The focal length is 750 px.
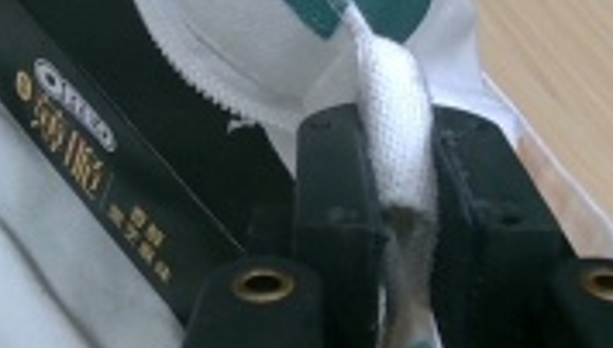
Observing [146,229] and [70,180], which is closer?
[146,229]

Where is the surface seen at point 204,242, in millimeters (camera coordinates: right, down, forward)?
(-30, 20, 225)

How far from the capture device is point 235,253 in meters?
0.217

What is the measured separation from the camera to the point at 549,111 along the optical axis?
14.59 inches

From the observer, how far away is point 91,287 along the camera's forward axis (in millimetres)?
251

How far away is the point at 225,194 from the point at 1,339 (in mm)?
84

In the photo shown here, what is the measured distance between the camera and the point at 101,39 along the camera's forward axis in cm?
24.0

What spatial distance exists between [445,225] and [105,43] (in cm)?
17.7

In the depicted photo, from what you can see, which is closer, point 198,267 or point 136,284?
point 198,267

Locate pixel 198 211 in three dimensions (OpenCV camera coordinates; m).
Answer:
(-0.031, 0.011, 0.221)

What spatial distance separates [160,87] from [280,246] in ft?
0.526

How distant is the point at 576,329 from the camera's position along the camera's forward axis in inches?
2.62

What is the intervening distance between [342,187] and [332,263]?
0.010m

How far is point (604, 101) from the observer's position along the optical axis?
0.387 m

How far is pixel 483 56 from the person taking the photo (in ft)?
1.236

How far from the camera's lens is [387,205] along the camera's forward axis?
0.096 m

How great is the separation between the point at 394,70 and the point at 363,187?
0.025 meters

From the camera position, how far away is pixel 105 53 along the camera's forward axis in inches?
9.35

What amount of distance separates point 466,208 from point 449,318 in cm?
1.5

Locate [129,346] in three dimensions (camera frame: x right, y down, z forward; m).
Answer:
(-0.057, 0.055, 0.245)
